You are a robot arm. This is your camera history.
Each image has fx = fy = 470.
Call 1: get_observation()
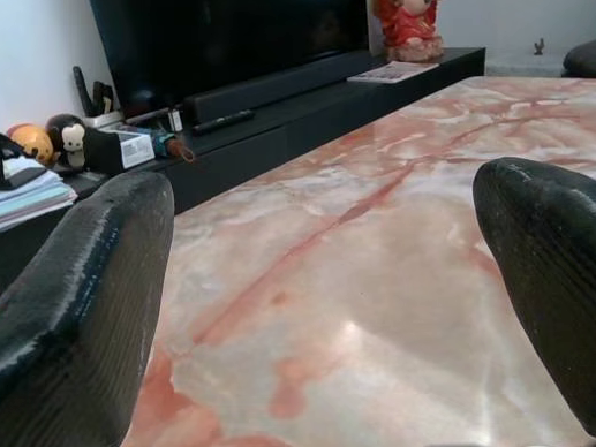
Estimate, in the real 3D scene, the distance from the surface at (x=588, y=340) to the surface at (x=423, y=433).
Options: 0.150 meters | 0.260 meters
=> 0.150 meters
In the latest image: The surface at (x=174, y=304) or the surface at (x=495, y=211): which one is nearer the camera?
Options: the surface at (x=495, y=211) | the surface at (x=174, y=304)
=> the surface at (x=495, y=211)
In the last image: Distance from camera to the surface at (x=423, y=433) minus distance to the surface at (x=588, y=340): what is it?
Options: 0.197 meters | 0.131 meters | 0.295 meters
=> 0.131 meters
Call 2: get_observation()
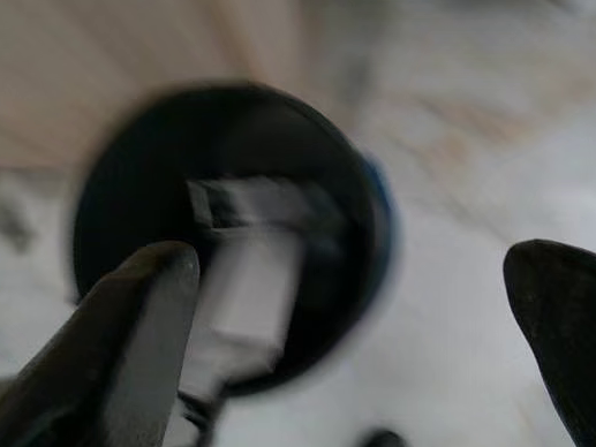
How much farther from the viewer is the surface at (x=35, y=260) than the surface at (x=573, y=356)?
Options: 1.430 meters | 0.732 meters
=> 0.732 meters
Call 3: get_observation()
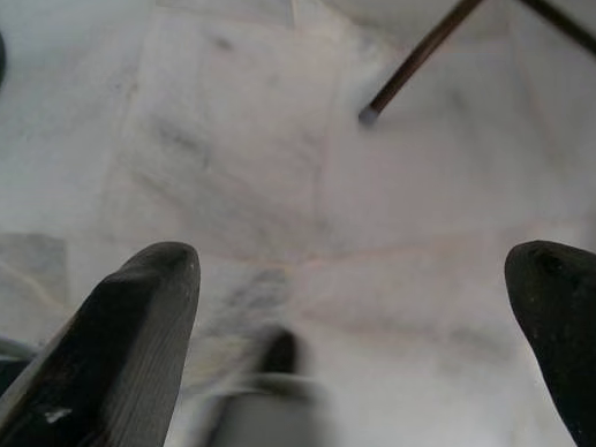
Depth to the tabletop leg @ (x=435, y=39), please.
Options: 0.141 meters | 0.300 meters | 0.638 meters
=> 0.638 meters
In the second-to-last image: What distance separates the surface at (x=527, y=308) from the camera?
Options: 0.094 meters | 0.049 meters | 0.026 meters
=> 0.094 meters
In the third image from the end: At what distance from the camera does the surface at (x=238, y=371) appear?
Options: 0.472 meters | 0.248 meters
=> 0.248 meters
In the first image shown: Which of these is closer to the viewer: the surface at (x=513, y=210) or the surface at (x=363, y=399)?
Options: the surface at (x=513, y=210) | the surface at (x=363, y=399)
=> the surface at (x=513, y=210)
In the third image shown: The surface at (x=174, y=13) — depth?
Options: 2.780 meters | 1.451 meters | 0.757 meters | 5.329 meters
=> 0.757 meters
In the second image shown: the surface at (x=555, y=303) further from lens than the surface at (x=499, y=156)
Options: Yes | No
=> No
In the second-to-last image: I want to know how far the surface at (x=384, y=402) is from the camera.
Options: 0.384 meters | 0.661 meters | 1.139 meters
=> 0.661 meters
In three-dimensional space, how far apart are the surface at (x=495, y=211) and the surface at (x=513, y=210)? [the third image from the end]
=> 0.008 meters
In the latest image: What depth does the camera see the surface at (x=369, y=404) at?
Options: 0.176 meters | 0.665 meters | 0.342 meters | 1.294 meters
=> 0.665 meters
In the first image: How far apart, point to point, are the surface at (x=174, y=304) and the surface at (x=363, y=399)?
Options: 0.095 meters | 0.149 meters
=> 0.149 meters
